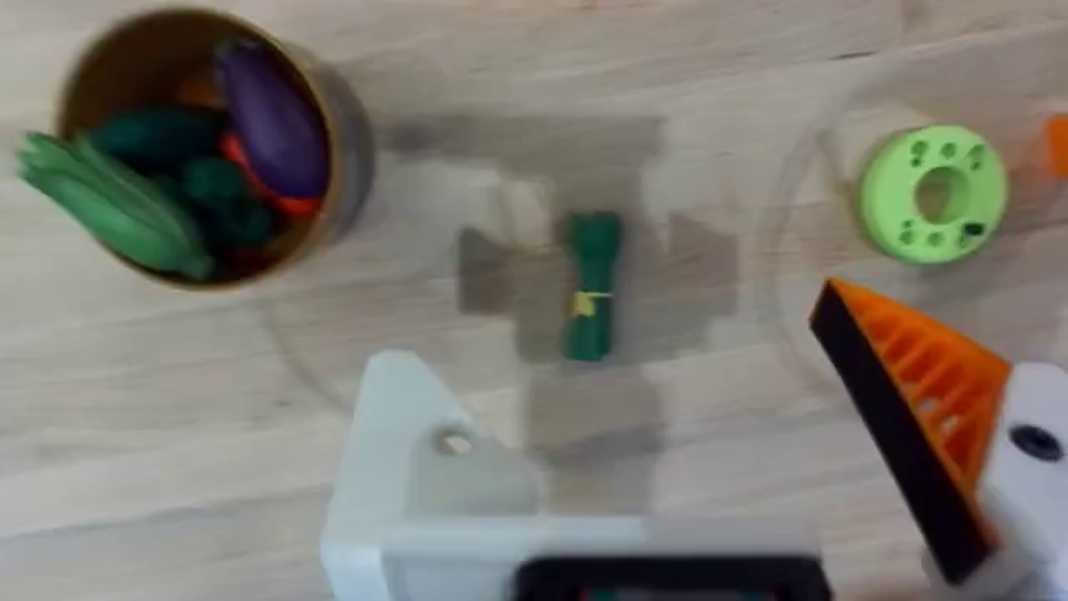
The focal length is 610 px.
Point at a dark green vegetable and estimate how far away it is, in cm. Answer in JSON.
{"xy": [591, 286], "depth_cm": 40.4}
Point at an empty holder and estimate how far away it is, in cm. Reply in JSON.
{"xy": [895, 197], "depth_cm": 40.4}
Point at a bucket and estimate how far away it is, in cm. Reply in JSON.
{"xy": [199, 142], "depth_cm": 36.3}
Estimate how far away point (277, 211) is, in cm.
37.9
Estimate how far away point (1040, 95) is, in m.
0.427
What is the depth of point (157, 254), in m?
0.321
